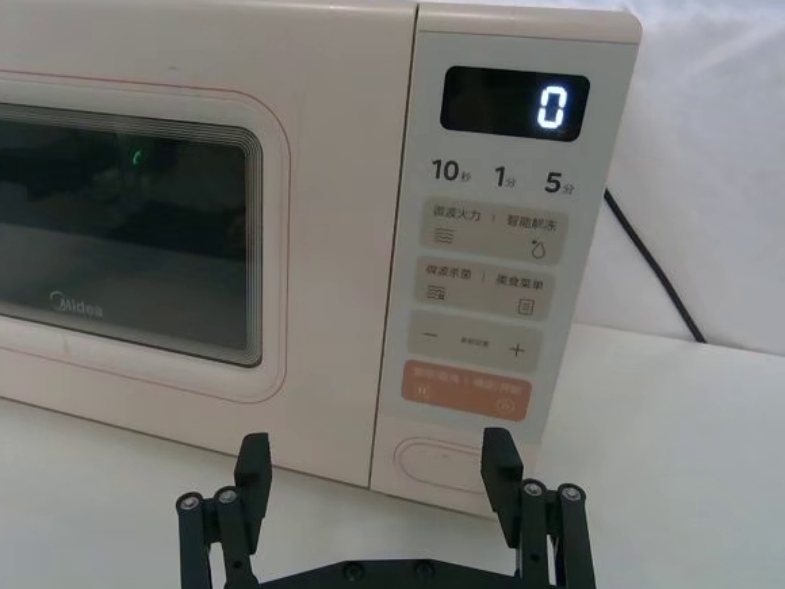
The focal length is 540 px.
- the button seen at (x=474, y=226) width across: 2.1 centimetres.
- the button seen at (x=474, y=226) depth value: 21.8 centimetres.
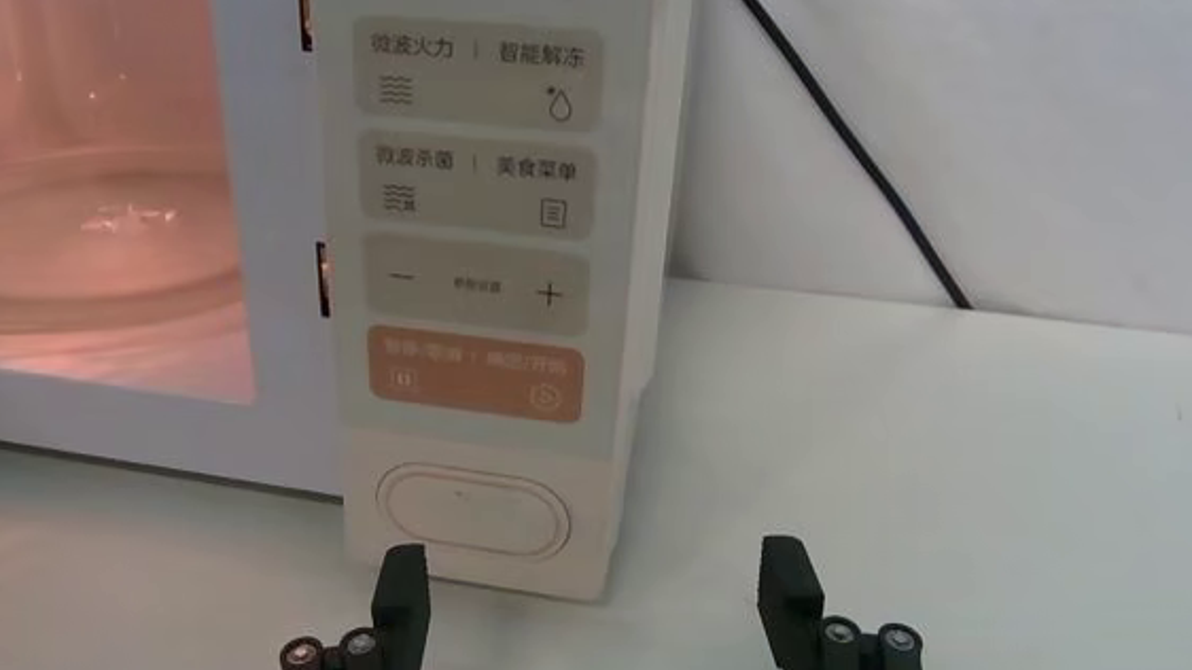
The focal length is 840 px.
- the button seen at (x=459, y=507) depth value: 24.0 centimetres.
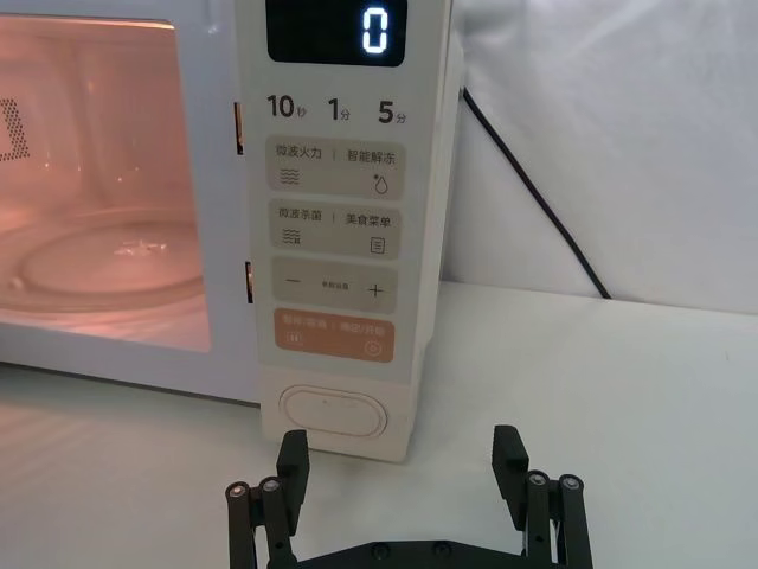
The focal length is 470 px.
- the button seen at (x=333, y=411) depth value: 23.9 centimetres.
